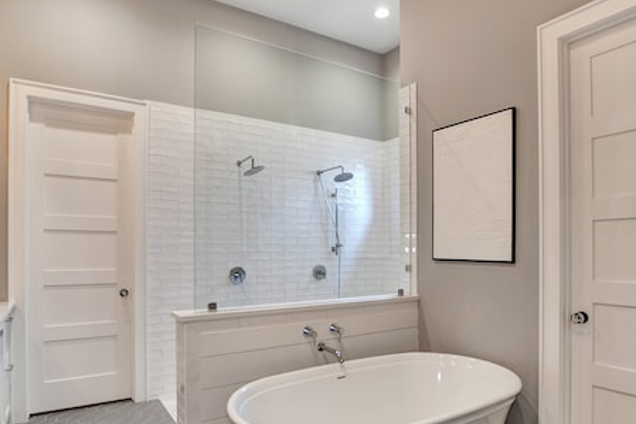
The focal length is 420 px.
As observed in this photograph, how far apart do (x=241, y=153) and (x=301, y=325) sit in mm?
1072

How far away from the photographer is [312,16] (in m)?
3.99

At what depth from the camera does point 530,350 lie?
2.19m

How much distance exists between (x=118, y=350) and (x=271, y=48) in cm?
256

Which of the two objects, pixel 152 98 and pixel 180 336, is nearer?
pixel 180 336

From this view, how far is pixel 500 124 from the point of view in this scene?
242 cm

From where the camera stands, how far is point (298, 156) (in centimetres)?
275

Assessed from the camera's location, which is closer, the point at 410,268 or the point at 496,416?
the point at 496,416

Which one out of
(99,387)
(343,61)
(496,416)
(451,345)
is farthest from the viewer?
(343,61)

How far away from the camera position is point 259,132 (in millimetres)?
2612

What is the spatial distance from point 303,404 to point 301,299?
2.11ft

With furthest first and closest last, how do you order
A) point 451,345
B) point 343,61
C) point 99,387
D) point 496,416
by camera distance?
point 343,61 → point 99,387 → point 451,345 → point 496,416

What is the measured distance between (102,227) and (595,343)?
132 inches

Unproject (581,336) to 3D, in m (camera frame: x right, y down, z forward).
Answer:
(1.34, 0.64, 2.08)

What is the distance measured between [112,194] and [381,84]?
227cm

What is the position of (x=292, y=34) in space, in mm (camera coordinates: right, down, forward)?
(-245, -1693, 4165)

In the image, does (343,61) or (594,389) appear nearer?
(594,389)

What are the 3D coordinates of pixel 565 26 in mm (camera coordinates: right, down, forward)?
(1241, -921, 2167)

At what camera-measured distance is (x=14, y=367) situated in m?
2.82

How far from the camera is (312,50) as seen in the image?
4243 millimetres

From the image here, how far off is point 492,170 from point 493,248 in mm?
454

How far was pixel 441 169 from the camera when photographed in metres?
2.77

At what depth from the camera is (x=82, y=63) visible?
3231 mm
